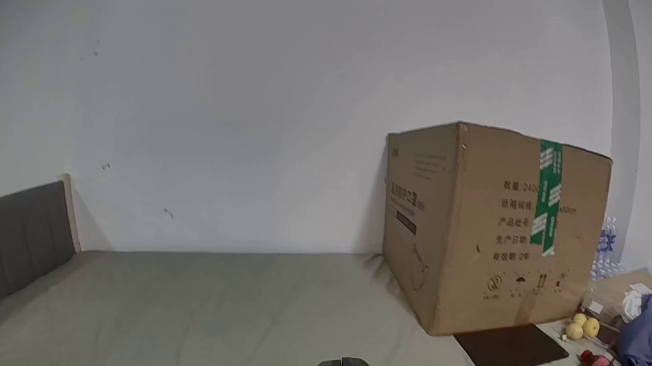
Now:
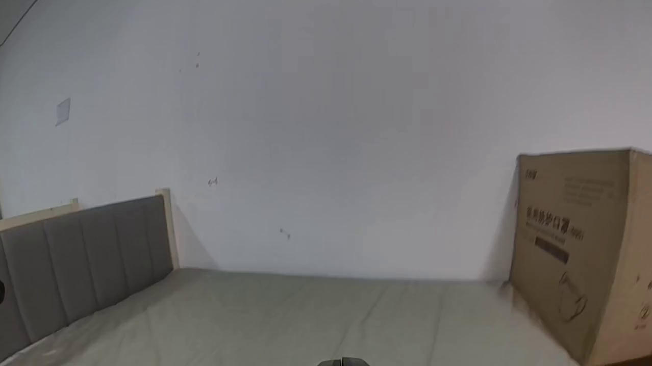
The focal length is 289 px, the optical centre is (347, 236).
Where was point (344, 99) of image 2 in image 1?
[221, 84]
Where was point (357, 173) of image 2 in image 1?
[231, 154]
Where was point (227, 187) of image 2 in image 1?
[118, 171]
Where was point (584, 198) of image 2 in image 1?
[427, 172]
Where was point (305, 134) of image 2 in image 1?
[185, 118]
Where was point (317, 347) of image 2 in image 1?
[178, 313]
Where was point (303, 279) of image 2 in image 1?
[185, 256]
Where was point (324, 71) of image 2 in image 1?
[206, 57]
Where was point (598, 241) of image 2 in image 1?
[435, 213]
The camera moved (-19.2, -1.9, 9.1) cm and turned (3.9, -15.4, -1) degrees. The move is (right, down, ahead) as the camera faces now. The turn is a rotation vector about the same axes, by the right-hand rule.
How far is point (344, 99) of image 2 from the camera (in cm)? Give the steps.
Match in image 1: (221, 84)
Lens distortion: too large to triangulate
Depth: about 100.6 cm
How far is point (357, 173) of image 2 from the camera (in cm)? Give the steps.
Match in image 1: (231, 154)
Lens distortion: too large to triangulate
Depth: about 106.5 cm
